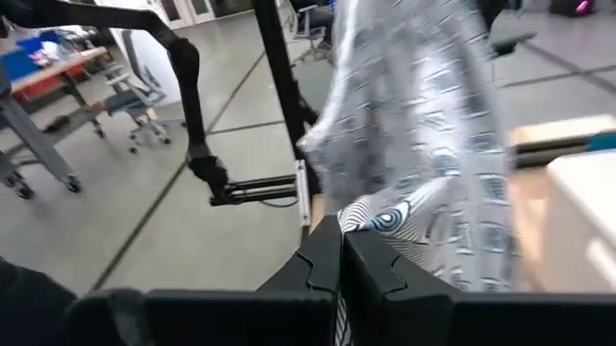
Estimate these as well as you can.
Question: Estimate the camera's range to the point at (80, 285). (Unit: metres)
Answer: 1.96m

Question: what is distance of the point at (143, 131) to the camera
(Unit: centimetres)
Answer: 358cm

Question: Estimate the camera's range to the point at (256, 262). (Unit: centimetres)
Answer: 180cm

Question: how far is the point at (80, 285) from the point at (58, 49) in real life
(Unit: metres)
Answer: 2.51m

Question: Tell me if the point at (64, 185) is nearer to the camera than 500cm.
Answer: yes

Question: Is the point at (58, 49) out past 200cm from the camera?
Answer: yes

